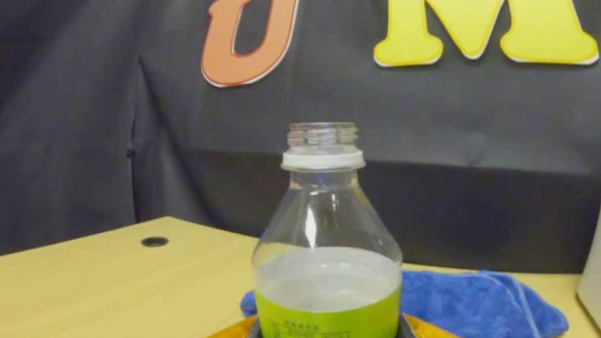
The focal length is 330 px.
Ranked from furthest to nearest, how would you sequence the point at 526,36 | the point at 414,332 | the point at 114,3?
the point at 114,3 > the point at 526,36 > the point at 414,332

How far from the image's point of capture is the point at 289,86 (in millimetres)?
588

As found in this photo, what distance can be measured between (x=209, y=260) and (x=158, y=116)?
564mm

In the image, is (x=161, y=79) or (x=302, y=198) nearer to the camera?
(x=302, y=198)

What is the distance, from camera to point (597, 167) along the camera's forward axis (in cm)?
29.0

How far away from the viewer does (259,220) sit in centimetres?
65.0

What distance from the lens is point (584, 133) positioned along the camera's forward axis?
0.300 m

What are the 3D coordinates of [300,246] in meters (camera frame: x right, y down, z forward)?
(0.000, 0.031, 0.111)

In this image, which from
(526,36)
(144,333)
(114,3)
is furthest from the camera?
(114,3)

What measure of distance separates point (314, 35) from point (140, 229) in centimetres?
62.1

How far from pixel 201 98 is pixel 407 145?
52.3cm

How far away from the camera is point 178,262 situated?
505mm

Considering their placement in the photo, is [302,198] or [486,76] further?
[486,76]

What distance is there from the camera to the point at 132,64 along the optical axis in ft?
3.055

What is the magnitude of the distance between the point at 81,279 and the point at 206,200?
38.6 cm

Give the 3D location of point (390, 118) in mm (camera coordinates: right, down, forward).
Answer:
(136, -88, 472)

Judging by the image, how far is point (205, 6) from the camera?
2.586 feet

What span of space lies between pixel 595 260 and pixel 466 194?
0.718 feet

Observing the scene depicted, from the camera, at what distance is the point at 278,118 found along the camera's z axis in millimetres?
602

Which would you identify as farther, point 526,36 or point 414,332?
point 526,36

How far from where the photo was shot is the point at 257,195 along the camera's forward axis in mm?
646

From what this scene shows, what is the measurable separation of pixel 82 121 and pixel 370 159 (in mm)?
850

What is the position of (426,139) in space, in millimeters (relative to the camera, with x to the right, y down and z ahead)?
(182, -49, 438)
